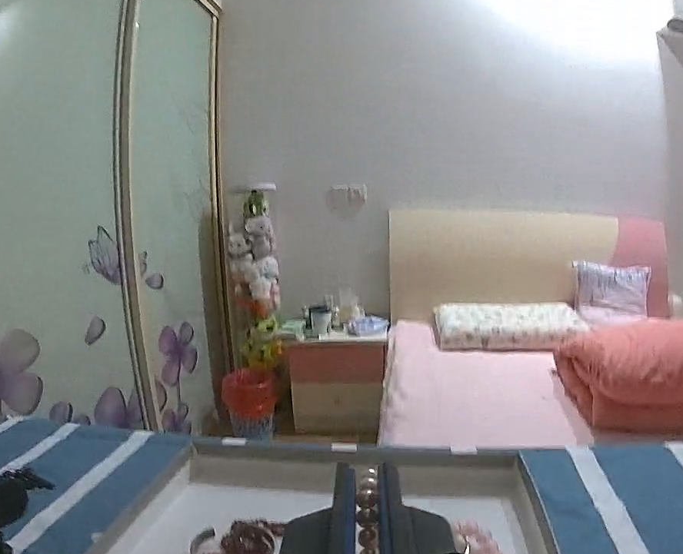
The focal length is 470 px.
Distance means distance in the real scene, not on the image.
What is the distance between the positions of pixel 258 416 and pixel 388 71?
1.789 metres

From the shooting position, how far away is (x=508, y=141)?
2.197m

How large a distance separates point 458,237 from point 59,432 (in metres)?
1.966

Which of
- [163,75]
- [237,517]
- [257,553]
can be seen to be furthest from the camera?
[163,75]

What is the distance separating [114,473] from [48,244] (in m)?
1.023

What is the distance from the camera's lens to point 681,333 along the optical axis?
111.5 cm

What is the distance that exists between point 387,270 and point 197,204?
38.66 inches

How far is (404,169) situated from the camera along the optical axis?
2283 mm

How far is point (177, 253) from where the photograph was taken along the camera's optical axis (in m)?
1.970

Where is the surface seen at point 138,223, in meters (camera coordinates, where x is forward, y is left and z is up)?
(1.659, 0.755, 0.224)

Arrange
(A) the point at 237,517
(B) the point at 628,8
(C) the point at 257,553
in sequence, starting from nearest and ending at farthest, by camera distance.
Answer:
(C) the point at 257,553, (A) the point at 237,517, (B) the point at 628,8

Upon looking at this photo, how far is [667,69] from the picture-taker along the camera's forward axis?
2.010 meters

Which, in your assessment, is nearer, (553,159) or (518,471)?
(518,471)

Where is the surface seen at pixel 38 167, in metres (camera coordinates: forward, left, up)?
(1.133, 0.860, 0.353)

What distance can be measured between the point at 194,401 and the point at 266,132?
1376 millimetres

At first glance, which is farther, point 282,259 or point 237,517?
point 282,259

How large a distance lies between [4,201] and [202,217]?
1242 millimetres

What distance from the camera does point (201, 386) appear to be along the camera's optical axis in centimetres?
213.2

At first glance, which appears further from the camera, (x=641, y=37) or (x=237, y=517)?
(x=641, y=37)

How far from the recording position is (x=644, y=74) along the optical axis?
80.28 inches

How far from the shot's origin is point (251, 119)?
2357 millimetres

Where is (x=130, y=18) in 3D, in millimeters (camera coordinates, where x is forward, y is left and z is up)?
(1478, 795, 1021)

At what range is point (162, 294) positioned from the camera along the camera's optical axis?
182.0cm
